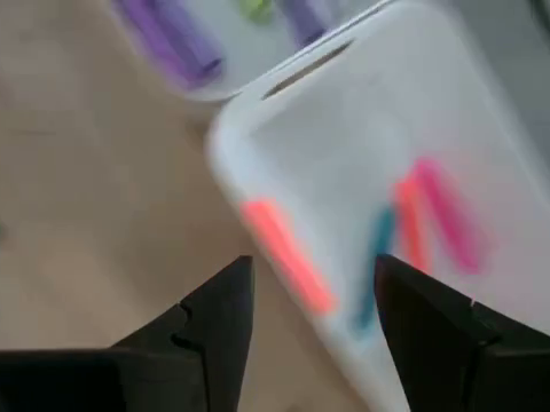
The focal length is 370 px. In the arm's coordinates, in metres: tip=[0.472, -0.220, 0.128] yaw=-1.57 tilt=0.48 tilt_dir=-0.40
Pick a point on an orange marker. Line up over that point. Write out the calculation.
Orange marker: at (261, 213)
Going straight down, the gripper lands at: (258, 252)
Gap right in the picture: about 0.001 m
Gap up in the picture: about 0.024 m
Picture right, in the arm's axes = (cos(yaw), sin(yaw)) = (cos(-1.57), sin(-1.57)) = (0.001, -1.000)
Picture up, in the arm's axes = (-sin(yaw), cos(yaw)) = (1.000, 0.001)
Move = gap right * picture right + gap up * picture up = 0.001 * (0.001, -1.000) + 0.024 * (1.000, 0.001) = (0.024, -0.001) m
Target = tip + move = (0.472, -0.220) + (0.024, -0.001) = (0.496, -0.221) m
Length of the move = sqrt(0.024^2 + (-0.001)^2) = 0.024 m
Lined up before moving (within 0.02 m)? 0.024 >= 0.02, so no
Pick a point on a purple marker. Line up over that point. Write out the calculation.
Purple marker: at (180, 46)
Going straight down, the gripper lands at: (258, 252)
Gap right in the picture: about -0.049 m
Gap up in the picture: about 0.117 m
Picture right, in the arm's axes = (cos(yaw), sin(yaw)) = (cos(-1.57), sin(-1.57)) = (0.001, -1.000)
Picture up, in the arm's axes = (-sin(yaw), cos(yaw)) = (1.000, 0.001)
Move = gap right * picture right + gap up * picture up = -0.049 * (0.001, -1.000) + 0.117 * (1.000, 0.001) = (0.117, 0.049) m
Target = tip + move = (0.472, -0.220) + (0.117, 0.049) = (0.589, -0.171) m
Length of the move = sqrt(0.117^2 + 0.049^2) = 0.127 m
Lined up before moving (within 0.02 m)? 0.127 >= 0.02, so no
